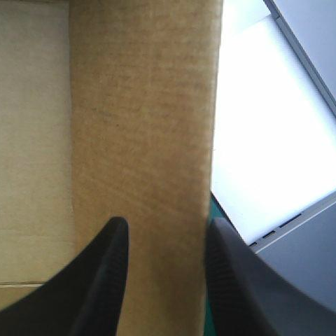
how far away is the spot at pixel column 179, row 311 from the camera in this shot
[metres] 0.136 meters
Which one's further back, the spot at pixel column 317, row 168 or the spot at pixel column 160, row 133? the spot at pixel column 317, row 168
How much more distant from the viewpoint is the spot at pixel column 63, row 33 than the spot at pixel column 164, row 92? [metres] 0.081 meters
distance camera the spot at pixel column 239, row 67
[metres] 0.261 meters
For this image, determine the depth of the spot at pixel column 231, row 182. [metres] 0.276 meters
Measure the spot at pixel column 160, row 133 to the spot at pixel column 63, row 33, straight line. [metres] 0.121 meters
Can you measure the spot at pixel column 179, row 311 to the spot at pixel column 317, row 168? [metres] 0.189 meters
